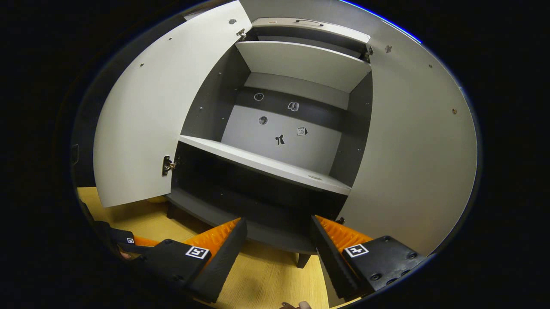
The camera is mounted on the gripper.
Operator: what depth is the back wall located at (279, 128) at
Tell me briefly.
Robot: Maybe 53.8 centimeters.
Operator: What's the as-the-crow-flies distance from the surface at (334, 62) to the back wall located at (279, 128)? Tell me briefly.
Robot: approx 37.3 centimeters
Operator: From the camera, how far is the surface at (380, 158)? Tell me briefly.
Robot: 19.2 centimeters or so.
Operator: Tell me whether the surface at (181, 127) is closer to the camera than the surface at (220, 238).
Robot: no
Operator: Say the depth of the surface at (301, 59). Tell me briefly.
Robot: Approximately 37.1 centimeters.
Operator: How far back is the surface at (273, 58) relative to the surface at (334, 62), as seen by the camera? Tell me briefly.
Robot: Just about 8.0 centimeters.
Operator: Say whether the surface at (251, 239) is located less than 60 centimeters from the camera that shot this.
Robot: yes
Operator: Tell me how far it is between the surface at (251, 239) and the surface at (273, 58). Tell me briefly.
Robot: Roughly 70.1 centimeters in a straight line.
